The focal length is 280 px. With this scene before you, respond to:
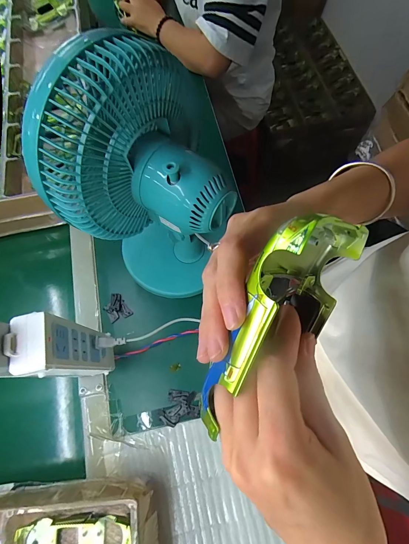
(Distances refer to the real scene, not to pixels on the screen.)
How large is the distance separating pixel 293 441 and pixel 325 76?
5.484 ft

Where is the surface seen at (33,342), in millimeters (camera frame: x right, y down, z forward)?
(-154, 63, 257)

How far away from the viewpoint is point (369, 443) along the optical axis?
27.5 cm

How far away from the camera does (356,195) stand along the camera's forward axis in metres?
0.229

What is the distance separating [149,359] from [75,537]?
8.95 inches

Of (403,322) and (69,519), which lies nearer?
(403,322)

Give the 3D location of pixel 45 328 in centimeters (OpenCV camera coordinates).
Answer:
(-14.7, 5.3, 26.4)

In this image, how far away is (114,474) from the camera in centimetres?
41.3

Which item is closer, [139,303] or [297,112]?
[139,303]

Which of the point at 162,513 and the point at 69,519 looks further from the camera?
the point at 162,513

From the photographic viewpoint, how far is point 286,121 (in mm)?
1203

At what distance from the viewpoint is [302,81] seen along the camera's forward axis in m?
1.331

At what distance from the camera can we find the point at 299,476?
0.366 ft

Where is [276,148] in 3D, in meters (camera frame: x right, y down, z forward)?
(0.299, -0.518, 1.193)

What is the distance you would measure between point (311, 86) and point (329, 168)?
15.42 inches

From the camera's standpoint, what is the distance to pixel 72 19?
0.651 metres

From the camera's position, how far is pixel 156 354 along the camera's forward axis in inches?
18.50

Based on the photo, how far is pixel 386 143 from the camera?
22.22 inches

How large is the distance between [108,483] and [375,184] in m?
0.446

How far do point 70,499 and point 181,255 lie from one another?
1.179 ft

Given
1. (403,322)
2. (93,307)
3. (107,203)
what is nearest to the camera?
(403,322)

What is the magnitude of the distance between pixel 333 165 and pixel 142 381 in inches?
50.38

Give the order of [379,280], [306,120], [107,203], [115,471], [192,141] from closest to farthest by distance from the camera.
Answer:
[379,280] → [107,203] → [192,141] → [115,471] → [306,120]
